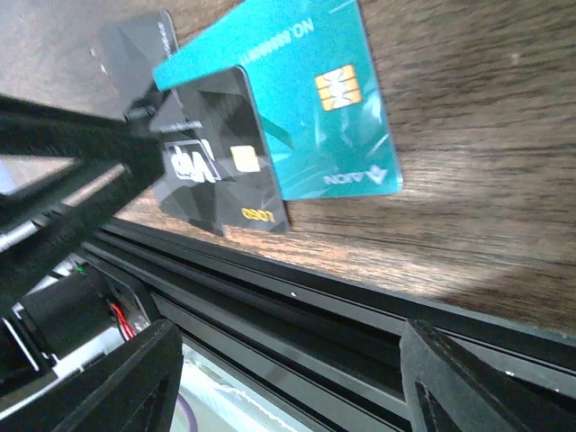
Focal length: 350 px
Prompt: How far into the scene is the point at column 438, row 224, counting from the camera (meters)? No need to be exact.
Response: 0.08 m.

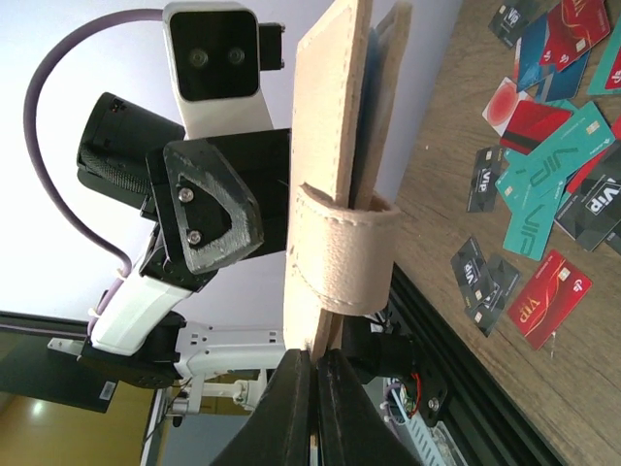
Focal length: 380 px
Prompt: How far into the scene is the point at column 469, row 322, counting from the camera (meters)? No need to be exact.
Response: 0.46 m.

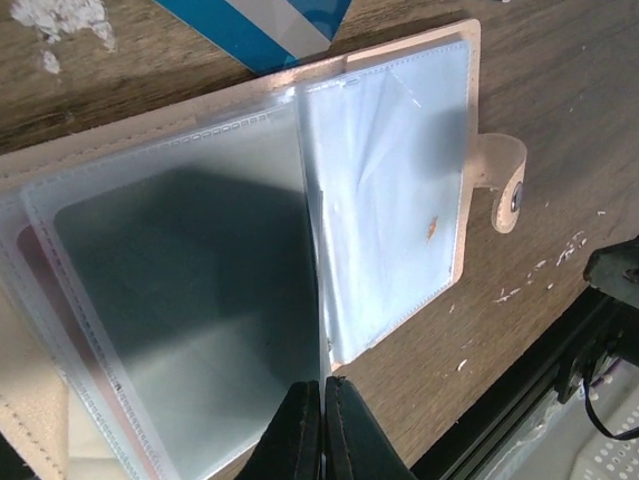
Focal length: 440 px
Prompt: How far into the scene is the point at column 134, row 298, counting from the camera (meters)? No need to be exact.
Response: 0.09 m.

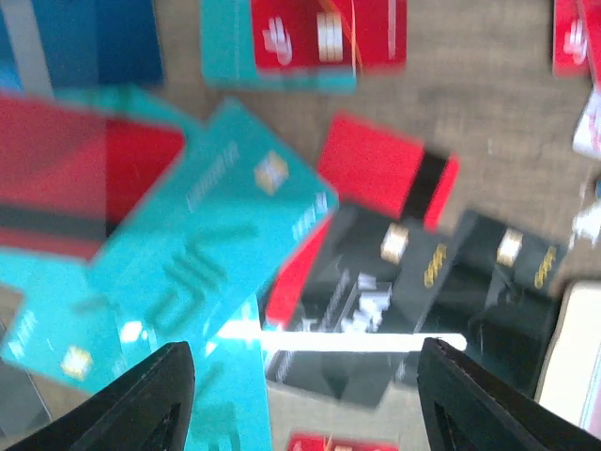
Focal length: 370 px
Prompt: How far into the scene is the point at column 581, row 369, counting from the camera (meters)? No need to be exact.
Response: 0.17 m.

